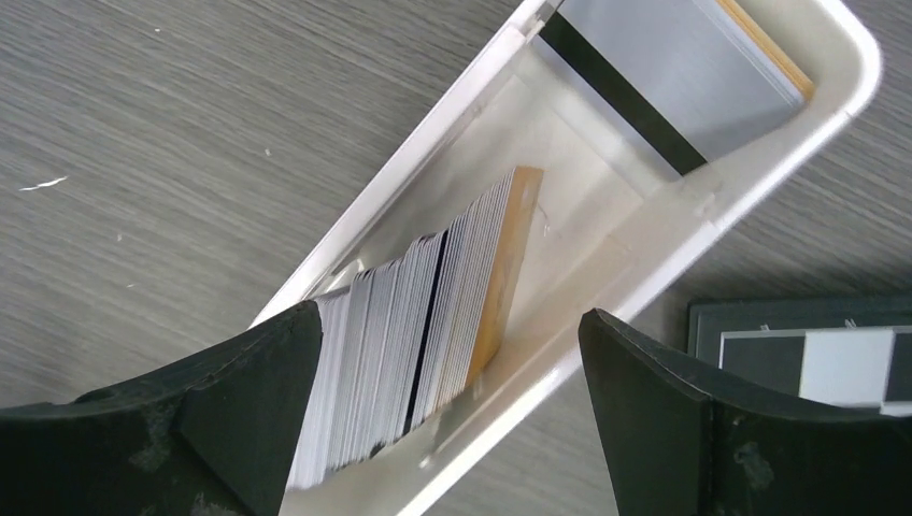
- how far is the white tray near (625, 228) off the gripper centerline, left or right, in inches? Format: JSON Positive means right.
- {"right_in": 3.0}
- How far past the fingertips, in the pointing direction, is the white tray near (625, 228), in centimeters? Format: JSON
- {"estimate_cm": 6.0}
